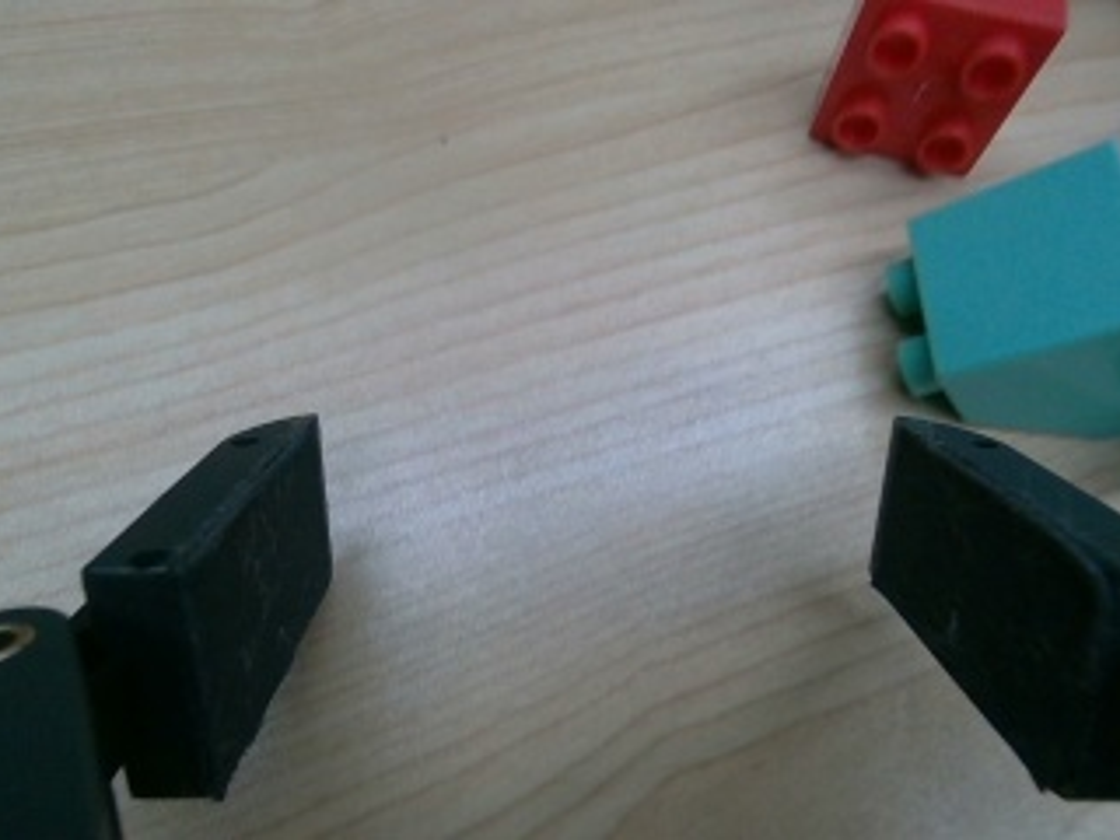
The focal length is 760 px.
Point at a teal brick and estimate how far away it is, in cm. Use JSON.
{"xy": [1037, 281], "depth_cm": 10.7}
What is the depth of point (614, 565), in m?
0.108
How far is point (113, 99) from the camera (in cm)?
15.1
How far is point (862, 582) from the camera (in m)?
0.108
